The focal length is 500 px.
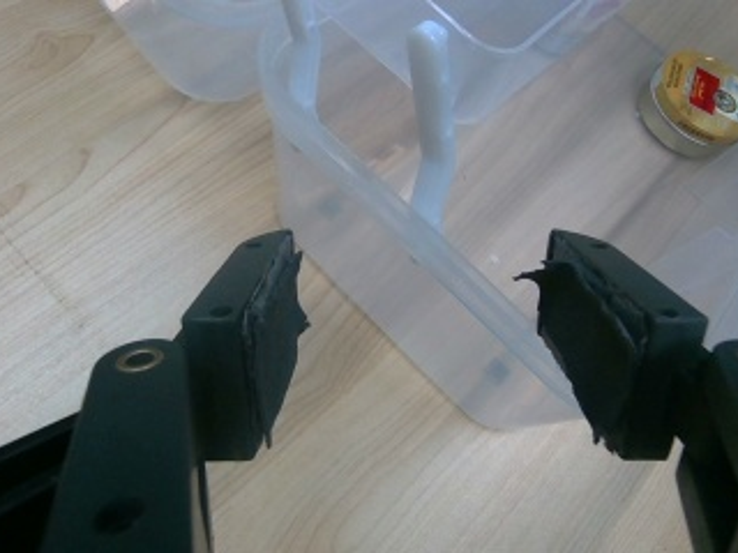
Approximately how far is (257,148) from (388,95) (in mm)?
87

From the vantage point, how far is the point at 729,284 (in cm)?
18.6

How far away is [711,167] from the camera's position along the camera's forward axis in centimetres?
32.4

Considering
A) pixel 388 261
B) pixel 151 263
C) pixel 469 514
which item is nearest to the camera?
pixel 388 261

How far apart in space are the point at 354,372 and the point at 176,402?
176mm

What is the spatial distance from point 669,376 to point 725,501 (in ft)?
0.061

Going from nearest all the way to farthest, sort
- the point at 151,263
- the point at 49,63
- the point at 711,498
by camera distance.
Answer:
the point at 711,498 → the point at 151,263 → the point at 49,63

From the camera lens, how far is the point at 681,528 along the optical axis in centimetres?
23.3

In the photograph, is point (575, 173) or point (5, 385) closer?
point (5, 385)

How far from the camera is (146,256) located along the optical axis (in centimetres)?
24.4

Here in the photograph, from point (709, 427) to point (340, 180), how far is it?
12.4cm

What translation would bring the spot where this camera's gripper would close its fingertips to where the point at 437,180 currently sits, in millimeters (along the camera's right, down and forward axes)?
(12, -24, 44)

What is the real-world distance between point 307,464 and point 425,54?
173 mm

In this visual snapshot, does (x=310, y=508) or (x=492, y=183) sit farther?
(x=492, y=183)

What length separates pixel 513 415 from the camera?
8.57 inches

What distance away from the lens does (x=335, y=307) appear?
249mm

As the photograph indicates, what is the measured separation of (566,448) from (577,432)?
0.011 meters

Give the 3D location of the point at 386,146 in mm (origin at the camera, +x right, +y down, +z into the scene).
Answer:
(10, -75, 288)

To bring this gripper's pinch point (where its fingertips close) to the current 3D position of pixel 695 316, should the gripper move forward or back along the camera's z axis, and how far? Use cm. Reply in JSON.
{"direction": "back", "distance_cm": 3.3}

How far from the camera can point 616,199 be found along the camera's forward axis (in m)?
0.301

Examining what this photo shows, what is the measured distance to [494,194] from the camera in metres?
0.287

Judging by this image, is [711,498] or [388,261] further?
[388,261]

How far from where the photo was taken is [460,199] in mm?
282

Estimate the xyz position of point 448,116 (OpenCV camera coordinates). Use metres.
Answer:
(0.022, -0.044, 0.136)

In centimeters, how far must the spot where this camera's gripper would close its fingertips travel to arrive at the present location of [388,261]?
9.2

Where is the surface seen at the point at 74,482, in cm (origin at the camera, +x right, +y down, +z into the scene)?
(-3.1, 2.2, 5.3)

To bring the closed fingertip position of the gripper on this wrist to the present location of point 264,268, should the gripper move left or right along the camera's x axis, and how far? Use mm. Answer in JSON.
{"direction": "left", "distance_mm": 27}
